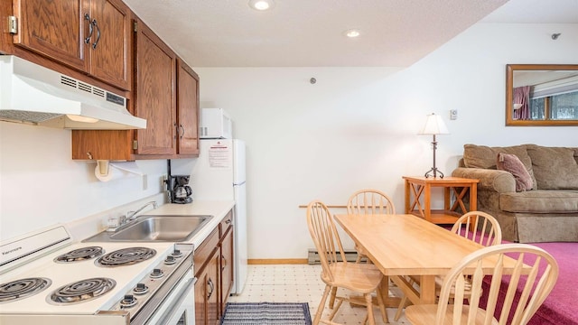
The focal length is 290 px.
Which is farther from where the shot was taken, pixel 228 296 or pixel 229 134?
pixel 229 134

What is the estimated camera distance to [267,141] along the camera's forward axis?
3.43m

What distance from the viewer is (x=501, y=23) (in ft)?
11.5

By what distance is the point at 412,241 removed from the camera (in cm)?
177

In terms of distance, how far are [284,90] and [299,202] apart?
1.35m

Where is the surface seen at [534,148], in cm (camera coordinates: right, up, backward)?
(291, 17, -341)

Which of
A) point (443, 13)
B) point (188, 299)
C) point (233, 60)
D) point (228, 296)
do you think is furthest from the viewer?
point (233, 60)

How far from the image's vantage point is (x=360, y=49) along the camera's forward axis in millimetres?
2795

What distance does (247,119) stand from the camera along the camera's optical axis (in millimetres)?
3414

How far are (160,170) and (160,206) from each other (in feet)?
1.18

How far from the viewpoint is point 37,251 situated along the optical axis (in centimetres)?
125

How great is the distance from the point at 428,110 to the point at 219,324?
3.16 metres

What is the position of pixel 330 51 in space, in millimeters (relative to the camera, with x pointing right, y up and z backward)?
(416, 1104, -2844)

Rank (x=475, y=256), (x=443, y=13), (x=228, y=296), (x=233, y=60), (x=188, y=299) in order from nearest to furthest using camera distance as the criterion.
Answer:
(x=475, y=256) < (x=188, y=299) < (x=443, y=13) < (x=228, y=296) < (x=233, y=60)

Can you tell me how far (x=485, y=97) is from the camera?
350 centimetres

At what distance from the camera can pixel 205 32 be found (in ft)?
7.76

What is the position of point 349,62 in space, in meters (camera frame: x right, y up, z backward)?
(0.69, 1.13, -3.24)

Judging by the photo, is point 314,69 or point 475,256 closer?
point 475,256

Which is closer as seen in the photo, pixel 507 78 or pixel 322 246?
pixel 322 246

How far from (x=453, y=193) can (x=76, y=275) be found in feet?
12.0

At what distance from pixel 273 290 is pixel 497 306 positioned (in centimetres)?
181

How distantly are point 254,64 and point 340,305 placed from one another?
2608 mm

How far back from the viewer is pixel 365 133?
346 centimetres
